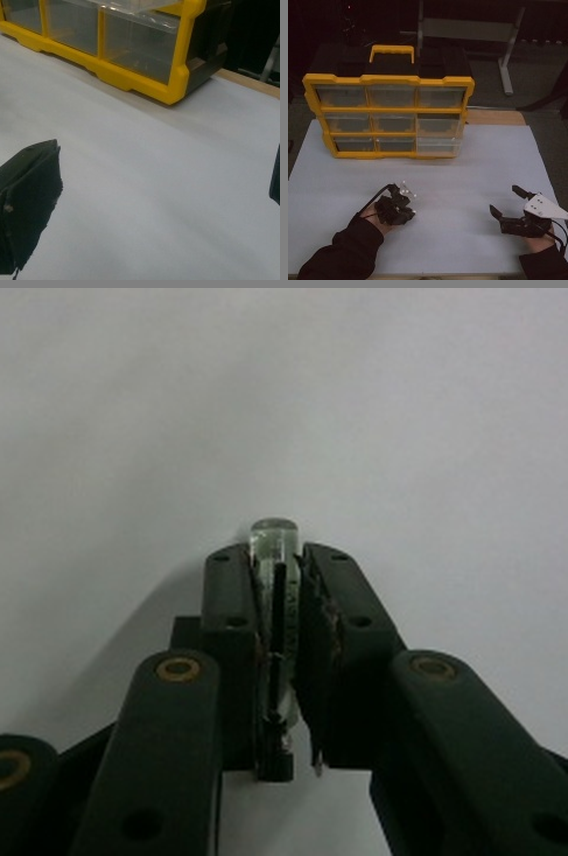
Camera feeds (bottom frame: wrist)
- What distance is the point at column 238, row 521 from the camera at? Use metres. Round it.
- It's about 0.12 metres away.
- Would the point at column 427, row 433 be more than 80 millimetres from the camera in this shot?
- yes
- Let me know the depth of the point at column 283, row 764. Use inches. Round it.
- About 4 inches from the camera.
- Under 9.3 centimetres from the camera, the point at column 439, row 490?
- no
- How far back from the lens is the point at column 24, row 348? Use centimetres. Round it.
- The point at column 24, row 348 sits about 11 centimetres away.
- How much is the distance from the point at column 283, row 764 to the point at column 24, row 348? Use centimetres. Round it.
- Somewhere around 11 centimetres.
